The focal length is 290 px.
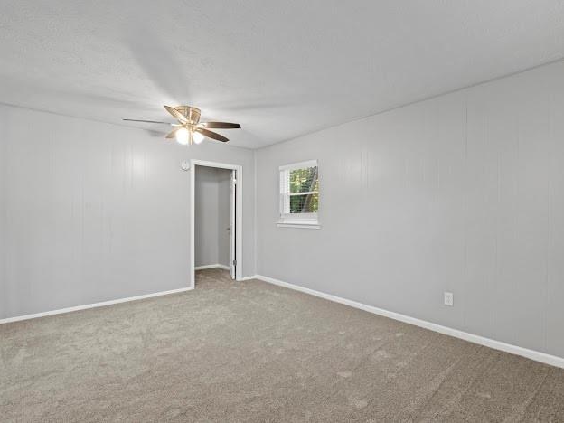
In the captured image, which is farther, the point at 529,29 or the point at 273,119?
the point at 273,119

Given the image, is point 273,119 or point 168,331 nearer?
point 168,331

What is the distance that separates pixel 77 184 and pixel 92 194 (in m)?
0.21

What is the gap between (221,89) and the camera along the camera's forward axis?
9.61ft

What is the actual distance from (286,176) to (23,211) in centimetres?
356

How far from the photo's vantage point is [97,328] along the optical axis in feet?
10.3

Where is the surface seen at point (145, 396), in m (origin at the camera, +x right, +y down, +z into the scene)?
(-0.93, 1.26, 1.97)

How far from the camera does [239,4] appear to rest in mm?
1746

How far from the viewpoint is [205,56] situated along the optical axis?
91.4 inches

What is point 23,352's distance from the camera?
2.58 m

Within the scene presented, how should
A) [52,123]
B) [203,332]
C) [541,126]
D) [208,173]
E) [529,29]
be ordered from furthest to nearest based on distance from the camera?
1. [208,173]
2. [52,123]
3. [203,332]
4. [541,126]
5. [529,29]

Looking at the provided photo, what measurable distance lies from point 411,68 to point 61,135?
13.4ft

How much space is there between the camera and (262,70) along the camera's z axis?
2.57 m

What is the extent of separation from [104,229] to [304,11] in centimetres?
364

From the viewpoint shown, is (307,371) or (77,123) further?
(77,123)

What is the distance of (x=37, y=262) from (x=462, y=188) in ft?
15.9

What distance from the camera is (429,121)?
3129 mm

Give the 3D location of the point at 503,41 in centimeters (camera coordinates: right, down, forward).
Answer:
(160, -123, 210)

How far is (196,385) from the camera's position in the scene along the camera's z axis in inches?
82.5

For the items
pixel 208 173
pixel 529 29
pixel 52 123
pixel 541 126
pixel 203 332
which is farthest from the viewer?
pixel 208 173

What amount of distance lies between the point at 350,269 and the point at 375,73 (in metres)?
2.41

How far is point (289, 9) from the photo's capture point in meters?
1.79

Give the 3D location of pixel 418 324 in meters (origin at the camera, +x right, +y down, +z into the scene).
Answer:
(1.49, 1.23, 3.18)
